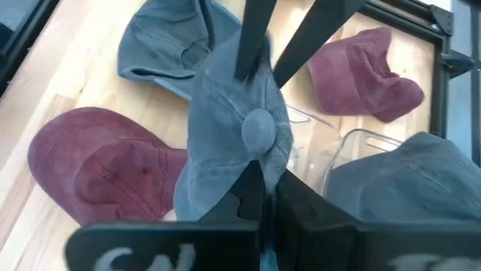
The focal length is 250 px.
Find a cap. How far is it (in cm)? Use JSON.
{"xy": [106, 168], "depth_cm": 30.6}
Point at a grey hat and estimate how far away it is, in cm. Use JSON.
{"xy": [177, 28], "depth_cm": 41.5}
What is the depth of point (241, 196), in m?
0.07
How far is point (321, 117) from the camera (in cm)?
44.7
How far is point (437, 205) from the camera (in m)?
0.24
